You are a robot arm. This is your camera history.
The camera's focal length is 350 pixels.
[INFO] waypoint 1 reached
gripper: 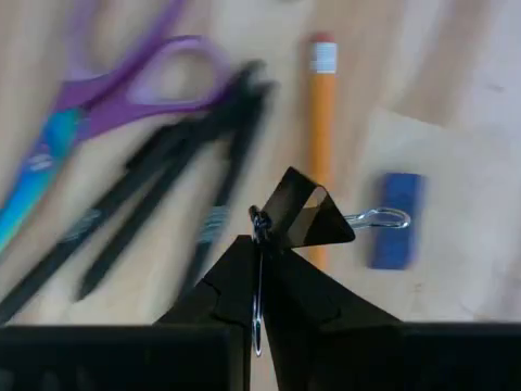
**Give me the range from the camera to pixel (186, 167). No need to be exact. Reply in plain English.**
Depth: 17 cm.

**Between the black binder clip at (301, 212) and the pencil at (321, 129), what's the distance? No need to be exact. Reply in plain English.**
It's about 9 cm.

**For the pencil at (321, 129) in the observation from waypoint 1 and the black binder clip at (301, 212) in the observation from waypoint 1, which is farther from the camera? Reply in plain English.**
The pencil is deeper.

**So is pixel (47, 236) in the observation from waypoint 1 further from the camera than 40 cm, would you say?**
No

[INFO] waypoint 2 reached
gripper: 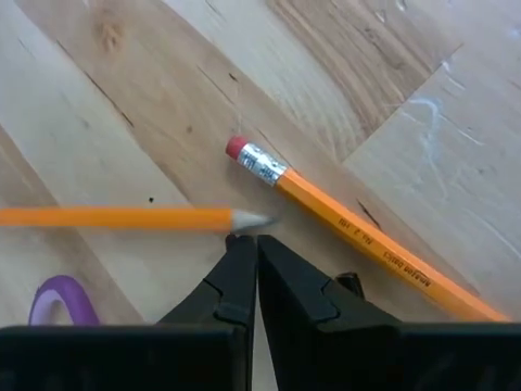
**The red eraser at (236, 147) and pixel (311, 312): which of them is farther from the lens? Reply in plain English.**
The red eraser at (236, 147) is the farther one.

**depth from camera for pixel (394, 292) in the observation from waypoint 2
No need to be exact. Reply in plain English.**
It's about 10 cm away.

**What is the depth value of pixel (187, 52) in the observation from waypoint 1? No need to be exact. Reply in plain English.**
Close to 17 cm.

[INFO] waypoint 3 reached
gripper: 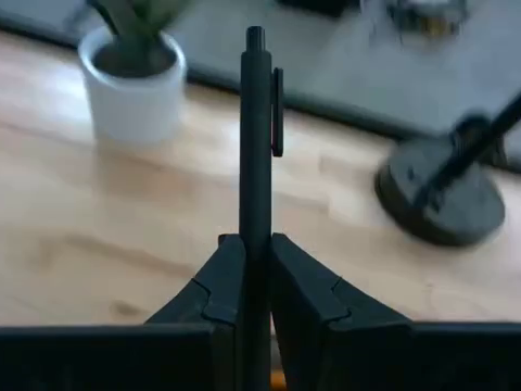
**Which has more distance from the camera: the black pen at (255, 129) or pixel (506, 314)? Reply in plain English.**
Pixel (506, 314) is further.

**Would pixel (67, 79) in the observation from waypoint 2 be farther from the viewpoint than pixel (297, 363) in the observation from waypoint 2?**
Yes

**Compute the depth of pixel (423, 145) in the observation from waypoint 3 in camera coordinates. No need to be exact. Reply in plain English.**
42 cm, roughly.

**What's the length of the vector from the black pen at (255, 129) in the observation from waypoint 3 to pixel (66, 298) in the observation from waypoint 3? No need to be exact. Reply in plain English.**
Straight line: 23 cm.

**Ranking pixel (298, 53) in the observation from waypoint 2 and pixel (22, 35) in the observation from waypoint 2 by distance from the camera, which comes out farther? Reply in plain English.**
pixel (22, 35) in the observation from waypoint 2

